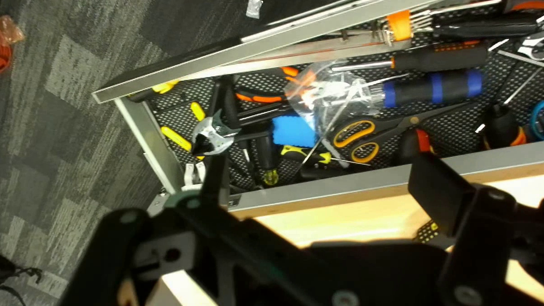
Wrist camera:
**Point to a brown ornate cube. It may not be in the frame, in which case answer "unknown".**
unknown

